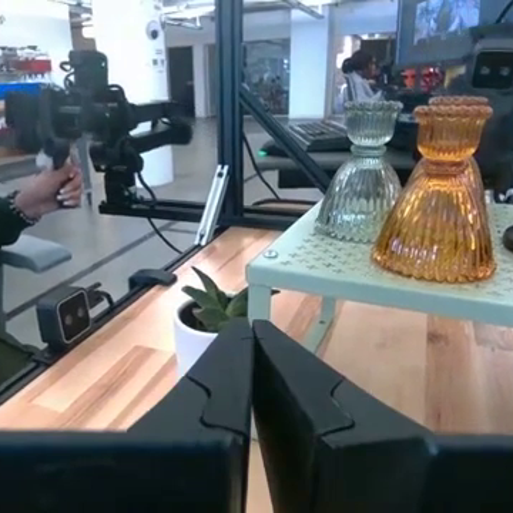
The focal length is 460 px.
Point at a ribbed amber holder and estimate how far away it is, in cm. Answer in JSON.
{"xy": [432, 247], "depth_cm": 25.4}
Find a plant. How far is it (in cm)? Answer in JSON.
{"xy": [221, 307], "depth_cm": 35.8}
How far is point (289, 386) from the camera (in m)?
0.070
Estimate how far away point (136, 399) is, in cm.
38.1
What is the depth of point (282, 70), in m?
4.118
